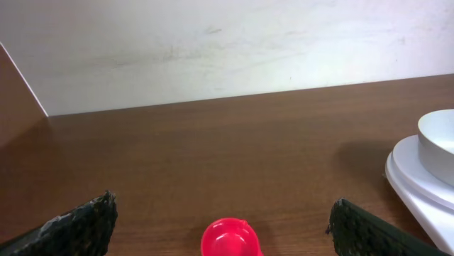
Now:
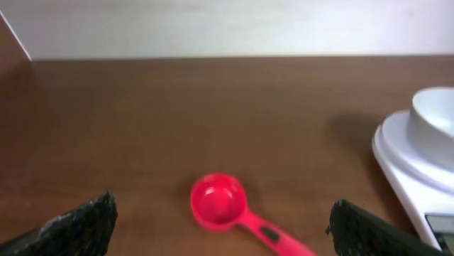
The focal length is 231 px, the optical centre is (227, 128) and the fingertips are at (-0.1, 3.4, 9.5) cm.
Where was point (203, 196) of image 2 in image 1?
[215, 242]
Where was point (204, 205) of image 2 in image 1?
[215, 252]
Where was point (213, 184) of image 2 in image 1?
[224, 229]
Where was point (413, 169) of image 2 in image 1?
[433, 196]
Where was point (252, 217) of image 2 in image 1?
out of view
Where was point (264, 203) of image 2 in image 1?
[278, 244]
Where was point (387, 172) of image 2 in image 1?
[407, 202]
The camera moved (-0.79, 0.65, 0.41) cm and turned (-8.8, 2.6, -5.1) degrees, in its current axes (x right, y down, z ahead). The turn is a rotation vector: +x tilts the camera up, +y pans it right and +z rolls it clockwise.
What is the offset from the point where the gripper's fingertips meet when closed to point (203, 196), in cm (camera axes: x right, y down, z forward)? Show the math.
In image 1: (215, 242)
Lens distortion: small
With the camera's turn undone = (215, 242) rotated by (8.8, -2.6, 5.1) degrees = (197, 199)
Parallax in x = 197 - 203 = -6 px, too small to triangulate
Depth by eye ≈ 25.6 cm
Right of the camera = (x - centre x) · depth / focal length = (203 - 227) · 25.6 / 231 = -2.7 cm
Down from the camera = (y - centre y) · depth / focal length = (196 - 128) · 25.6 / 231 = 7.5 cm
From the fingertips = (right, down, depth) - fingertips = (-2.7, 7.5, 25.6) - (-0.1, 3.4, 9.5) = (-2.6, 4.1, 16.1) cm
Would the fingertips close on that exact spot? no
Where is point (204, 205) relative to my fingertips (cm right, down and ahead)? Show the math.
In image 1: (215, 252)
Lens distortion: small
With the camera's turn undone = (215, 252) rotated by (8.8, -2.6, 5.1) degrees = (197, 208)
Parallax in x = 197 - 204 = -7 px, too small to triangulate
Depth by eye ≈ 25.3 cm
Right of the camera = (x - centre x) · depth / focal length = (204 - 227) · 25.3 / 231 = -2.5 cm
Down from the camera = (y - centre y) · depth / focal length = (205 - 128) · 25.3 / 231 = 8.4 cm
From the fingertips = (right, down, depth) - fingertips = (-2.5, 8.4, 25.3) - (-0.1, 3.4, 9.5) = (-2.4, 5.0, 15.8) cm
Would the fingertips close on that exact spot? no
